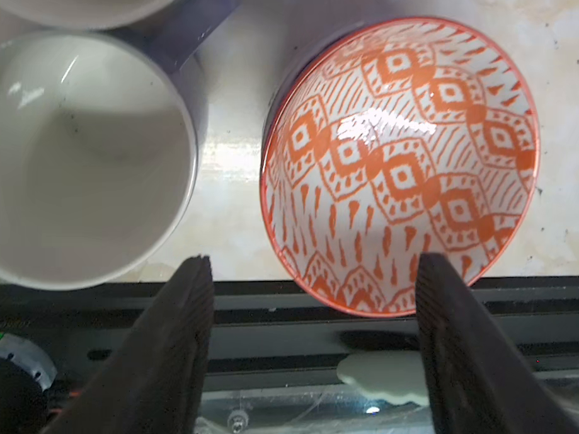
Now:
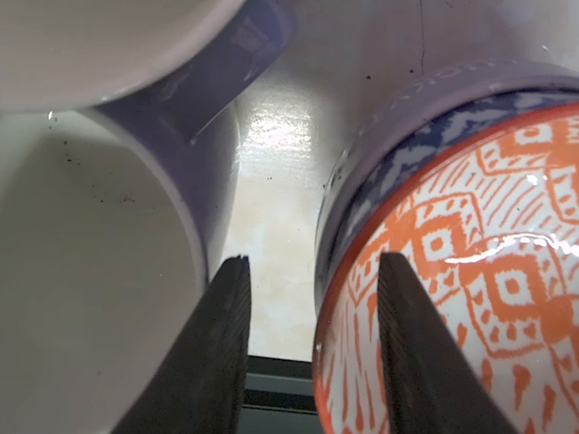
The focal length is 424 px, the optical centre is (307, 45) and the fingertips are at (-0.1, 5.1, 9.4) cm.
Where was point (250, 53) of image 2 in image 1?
[211, 17]
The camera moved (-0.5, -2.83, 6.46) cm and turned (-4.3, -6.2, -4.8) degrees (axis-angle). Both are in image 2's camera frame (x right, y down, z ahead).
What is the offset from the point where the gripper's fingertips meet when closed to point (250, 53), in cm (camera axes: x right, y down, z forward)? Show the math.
Match in image 1: (211, 17)
Lens distortion: small
With the camera's turn undone = (211, 17) rotated by (4.3, 6.2, 4.8) degrees = (262, -20)
Shift in y = -20 - 53 = -73 px
Pixels from centre = -20 - 45 = -65 px
Depth = (focal length * move down - pixels from centre * move ahead) / shift = (424 * (-2.83) - (-65) * 6.46) / (-73) = (-1199.92 - (-419.9)) / (-73) = -780.02 / (-73) = 10.7 cm
Right of the camera = (x - centre x) * depth / focal length = (250 - 307) * 10.7 / 424 = -1.4 cm
Down from the camera = (y - centre y) * depth / focal length = (53 - 45) * 10.7 / 424 = 0.2 cm
Offset = (right, down, depth) - fingertips = (-1.4, 0.2, 10.7) - (-0.1, 5.1, 9.4) = (-1.3, -4.9, 1.3) cm
Between the fingers? no
